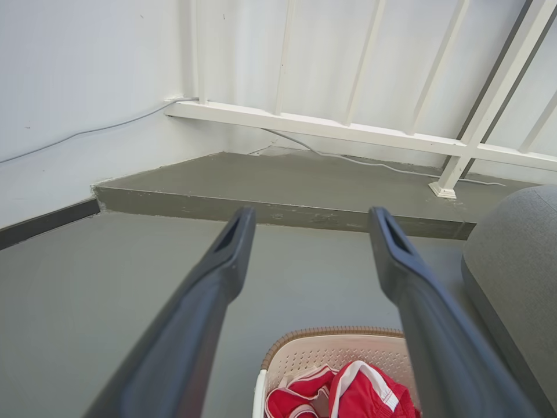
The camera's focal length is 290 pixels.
<question>How long would a straight line from the white railing at (332, 129) to the point at (306, 344) be? A rough figure will do.</question>
<answer>Roughly 54 cm in a straight line.</answer>
<question>From where this photo was taken, how far away is the white railing at (332, 129)? A rough figure will do.</question>
<answer>76 cm from the camera.</answer>
<question>What's the distance from my viewpoint to the point at (378, 195)? A rough figure will do.</question>
<answer>Roughly 85 cm.</answer>
